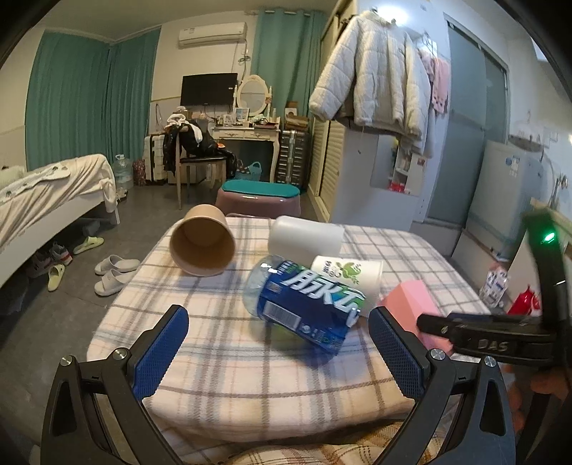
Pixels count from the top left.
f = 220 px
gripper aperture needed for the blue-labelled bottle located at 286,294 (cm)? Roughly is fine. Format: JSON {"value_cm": 6}
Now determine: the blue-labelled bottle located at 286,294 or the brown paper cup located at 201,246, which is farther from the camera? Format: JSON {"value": "brown paper cup"}
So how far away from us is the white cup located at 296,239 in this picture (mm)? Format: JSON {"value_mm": 297}
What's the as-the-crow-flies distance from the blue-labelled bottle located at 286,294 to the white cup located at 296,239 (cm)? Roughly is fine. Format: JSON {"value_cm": 12}
